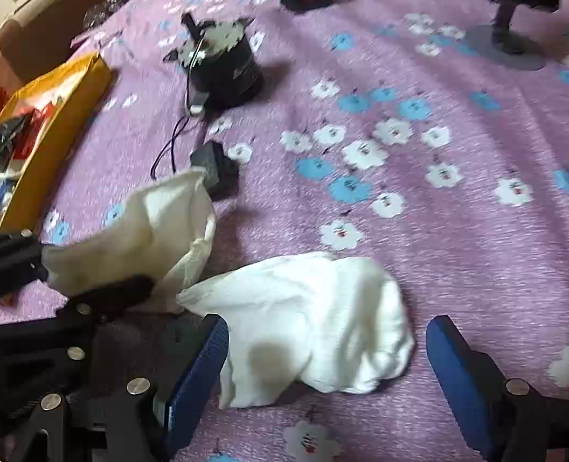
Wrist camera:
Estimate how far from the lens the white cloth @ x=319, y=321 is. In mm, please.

133 millimetres.

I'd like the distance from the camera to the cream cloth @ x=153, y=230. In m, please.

Depth: 0.164 metres.

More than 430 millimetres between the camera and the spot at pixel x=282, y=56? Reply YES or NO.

NO

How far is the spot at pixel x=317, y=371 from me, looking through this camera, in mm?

Estimated at 129 millimetres.

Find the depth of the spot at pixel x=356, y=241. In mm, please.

Its depth is about 174 millimetres.

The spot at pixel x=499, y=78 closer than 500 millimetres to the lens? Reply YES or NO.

YES

